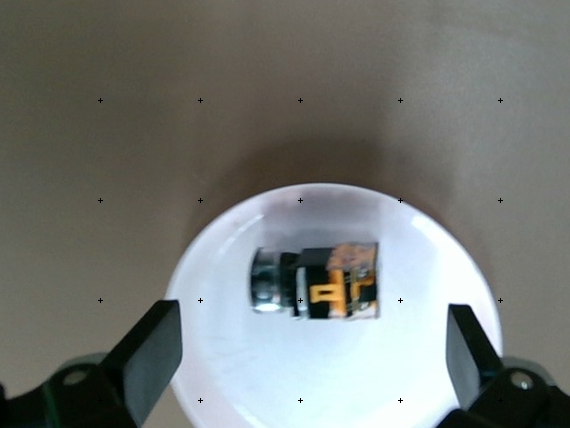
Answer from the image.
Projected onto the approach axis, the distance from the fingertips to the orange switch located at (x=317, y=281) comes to 5.7 cm.
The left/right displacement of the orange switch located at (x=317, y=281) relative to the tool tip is 0.4 cm left.
